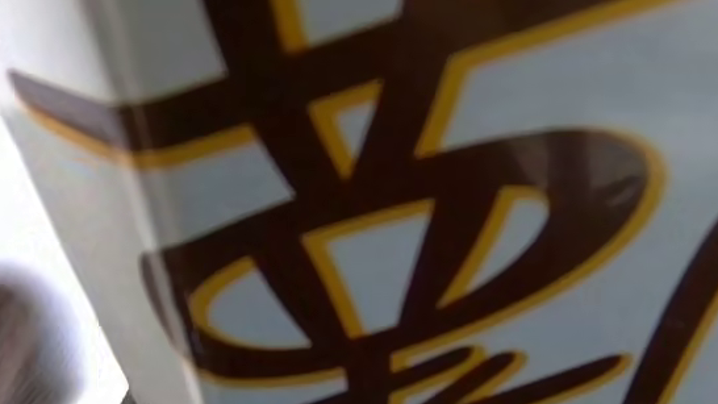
(1) Give a pixel on the box, and its distance along the optical axis in meters.
Solution: (483, 217), 0.04 m
(2) Let me know the depth of the spot at pixel (697, 384). (Unit: meters) Leave out the unit.
Solution: 0.06
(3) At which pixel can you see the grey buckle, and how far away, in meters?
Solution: Not visible
